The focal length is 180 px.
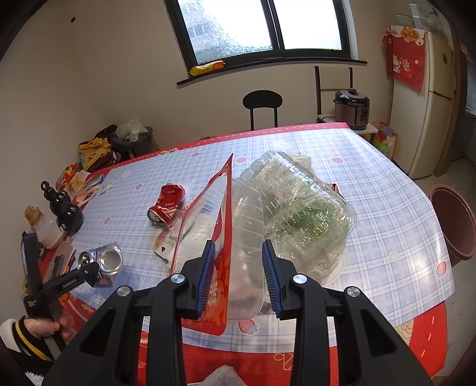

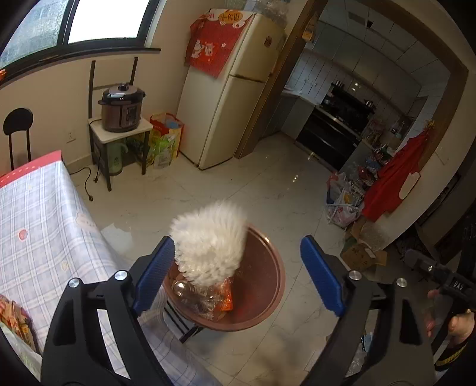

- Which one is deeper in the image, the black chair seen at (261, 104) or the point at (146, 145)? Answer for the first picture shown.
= point at (146, 145)
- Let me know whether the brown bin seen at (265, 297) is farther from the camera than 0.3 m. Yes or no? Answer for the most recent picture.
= yes
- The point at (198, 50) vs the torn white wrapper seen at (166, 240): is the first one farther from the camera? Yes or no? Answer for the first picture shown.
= yes
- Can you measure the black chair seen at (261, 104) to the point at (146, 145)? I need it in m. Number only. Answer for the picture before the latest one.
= 0.942
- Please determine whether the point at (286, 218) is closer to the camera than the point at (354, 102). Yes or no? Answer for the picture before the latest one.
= yes
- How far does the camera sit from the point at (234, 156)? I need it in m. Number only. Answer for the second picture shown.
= 1.964
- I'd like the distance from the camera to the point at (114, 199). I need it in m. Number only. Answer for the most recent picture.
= 1.058
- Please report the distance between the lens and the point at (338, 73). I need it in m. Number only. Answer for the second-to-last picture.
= 1.070
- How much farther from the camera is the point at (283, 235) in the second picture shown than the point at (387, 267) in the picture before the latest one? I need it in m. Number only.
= 1.200
